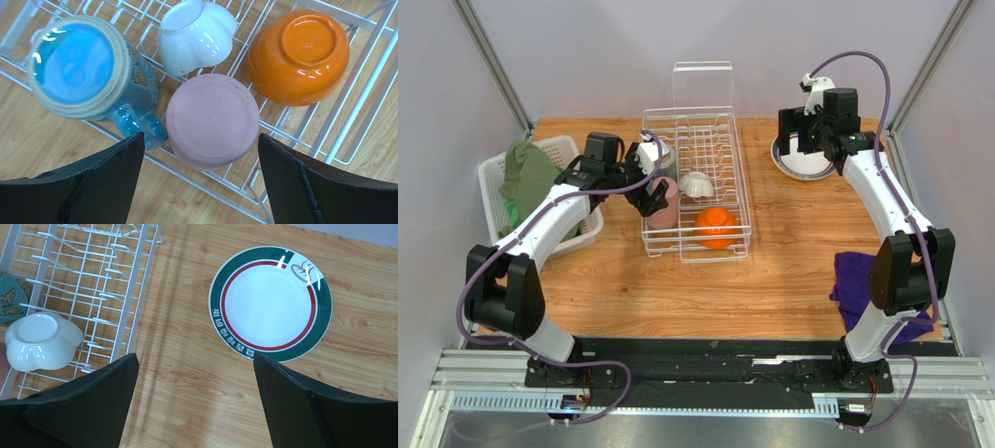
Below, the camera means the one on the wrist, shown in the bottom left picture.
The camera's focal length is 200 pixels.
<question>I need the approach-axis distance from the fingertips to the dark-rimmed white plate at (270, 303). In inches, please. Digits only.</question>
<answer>7.3</answer>
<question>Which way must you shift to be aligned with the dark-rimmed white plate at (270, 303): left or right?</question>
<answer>right</answer>
